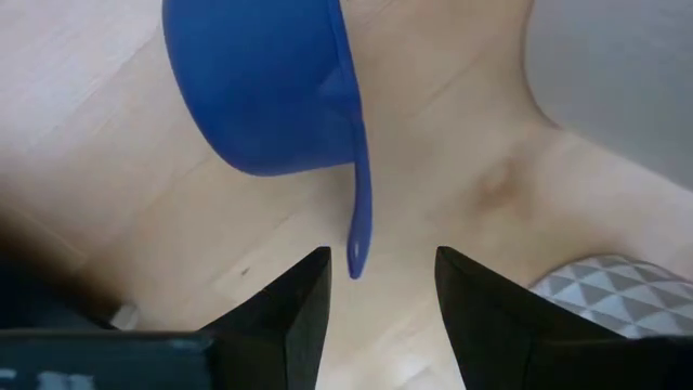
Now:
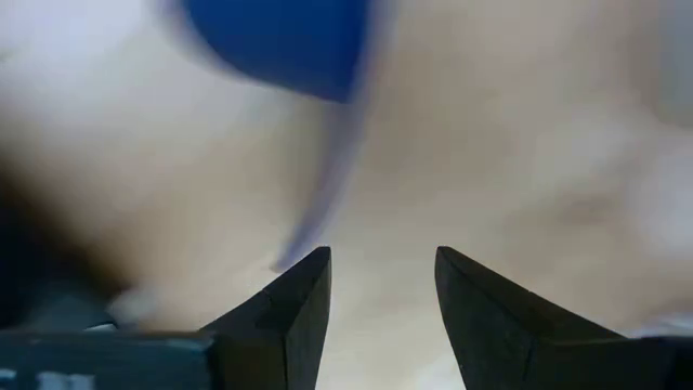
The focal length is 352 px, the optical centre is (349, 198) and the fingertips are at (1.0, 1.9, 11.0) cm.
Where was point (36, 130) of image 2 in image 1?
[28, 193]
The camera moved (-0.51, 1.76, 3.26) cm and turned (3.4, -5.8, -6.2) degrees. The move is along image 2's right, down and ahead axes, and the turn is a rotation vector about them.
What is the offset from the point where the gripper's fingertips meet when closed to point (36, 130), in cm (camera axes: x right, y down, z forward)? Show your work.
Match in image 1: (28, 193)
Lens distortion: small
Without the rotation = (28, 193) rotated by (-3.4, 5.8, 6.2) degrees = (89, 183)
Shift in x = 89 - 36 = 53 px
Pixels from centre = 89 - 349 = -260 px
Depth = (focal length * move right - pixels from centre * move ahead) / shift = (352 * (-0.51) - (-260) * 3.26) / 53 = (-179.52 - (-847.6)) / 53 = 668.08 / 53 = 12.6 cm
Right of the camera ~ -11.4 cm
Down from the camera ~ -2.5 cm
From the fingertips = (right, down, depth) - fingertips = (-11.4, -2.5, 12.6) - (1.0, 1.9, 11.0) = (-12.4, -4.4, 1.6) cm
Would the fingertips close on that exact spot? no
